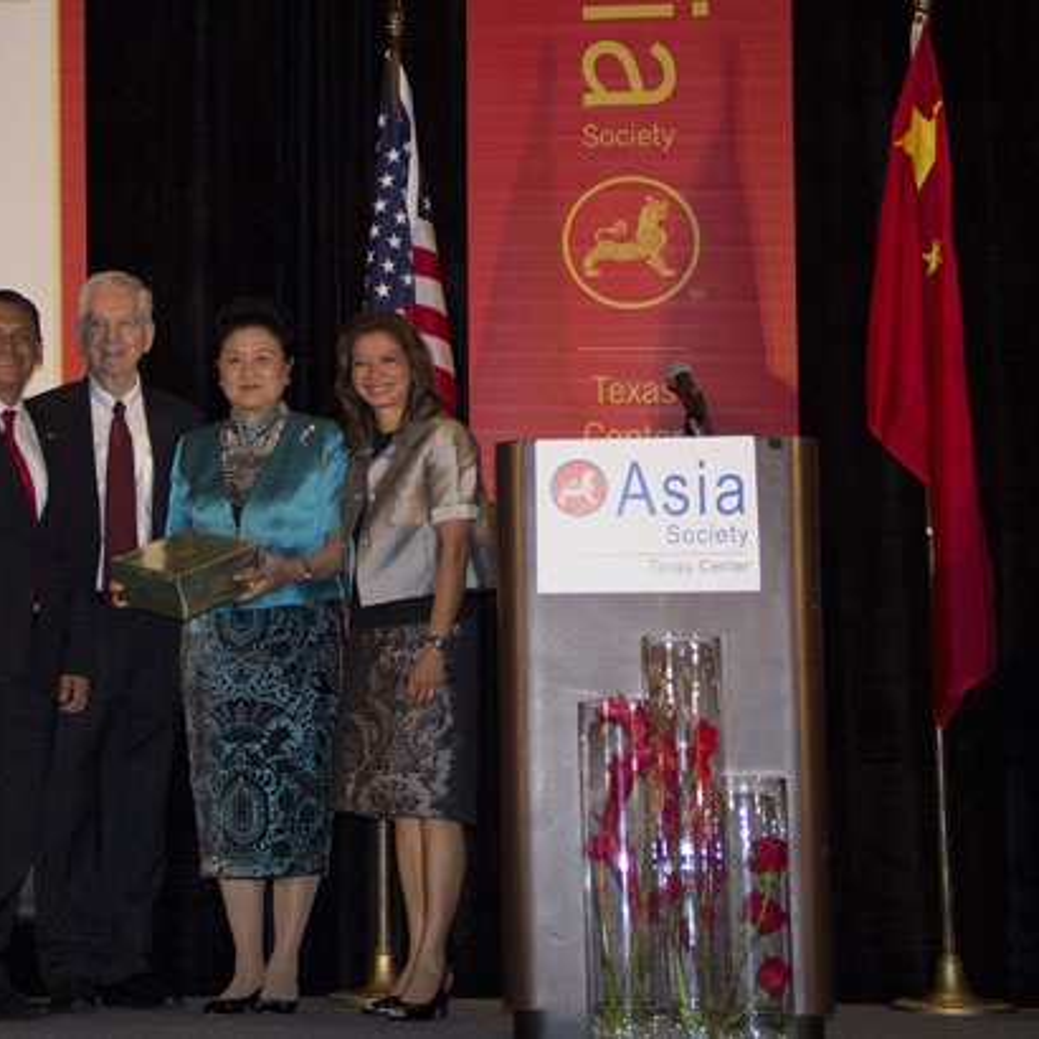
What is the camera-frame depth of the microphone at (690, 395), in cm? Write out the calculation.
Edge pixels: (676, 364), (701, 436)
True size across the view: about 16.3 cm
Apparent size = sqrt((701 - 676)^2 + (436 - 364)^2) = 76 px
Focal length: about 1700 px
Depth = focal length * true size / apparent size = 1700 * 16.3 / 76 = 364.6 cm
